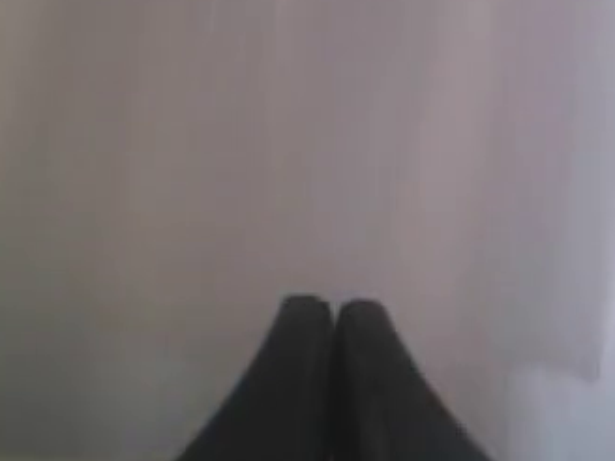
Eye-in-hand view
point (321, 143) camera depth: 79 cm.
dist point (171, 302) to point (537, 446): 35 cm.
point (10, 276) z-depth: 82 cm.
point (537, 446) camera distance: 86 cm.
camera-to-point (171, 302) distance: 83 cm.
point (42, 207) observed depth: 80 cm.
